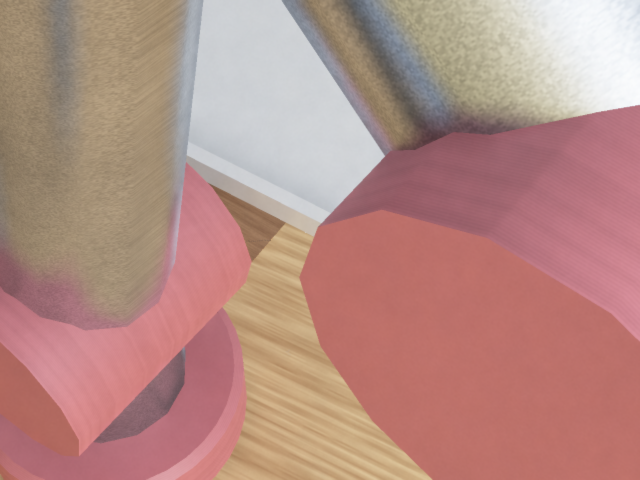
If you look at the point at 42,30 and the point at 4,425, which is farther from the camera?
the point at 4,425

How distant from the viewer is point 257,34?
2.456 feet

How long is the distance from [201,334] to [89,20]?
29.8 cm

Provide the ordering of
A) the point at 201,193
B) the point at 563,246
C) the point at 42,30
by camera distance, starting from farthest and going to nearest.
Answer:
the point at 201,193, the point at 42,30, the point at 563,246

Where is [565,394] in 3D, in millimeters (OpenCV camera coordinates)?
(38, 24, 210)

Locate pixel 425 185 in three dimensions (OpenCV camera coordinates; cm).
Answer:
(1.6, -0.8, 20.8)

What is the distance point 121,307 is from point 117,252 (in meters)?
0.046

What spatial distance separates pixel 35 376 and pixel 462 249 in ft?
1.004

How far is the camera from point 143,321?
19.78 inches

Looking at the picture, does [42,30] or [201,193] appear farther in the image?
[201,193]

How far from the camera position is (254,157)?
70.1 cm

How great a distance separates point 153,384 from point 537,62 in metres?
0.376

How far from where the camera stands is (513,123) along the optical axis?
21.0cm

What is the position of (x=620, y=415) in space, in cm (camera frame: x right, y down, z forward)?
(4.6, 2.7, 20.4)

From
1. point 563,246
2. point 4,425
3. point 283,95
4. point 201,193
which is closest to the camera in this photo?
point 563,246

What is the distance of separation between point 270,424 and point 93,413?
0.448 feet

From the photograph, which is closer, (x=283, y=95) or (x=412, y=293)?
(x=412, y=293)

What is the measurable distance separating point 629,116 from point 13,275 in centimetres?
30.1

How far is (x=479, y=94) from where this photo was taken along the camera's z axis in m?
0.209

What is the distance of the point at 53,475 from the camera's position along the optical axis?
0.568 m

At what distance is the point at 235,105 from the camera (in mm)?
720

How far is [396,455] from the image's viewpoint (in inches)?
24.04

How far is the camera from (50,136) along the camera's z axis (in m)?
0.370
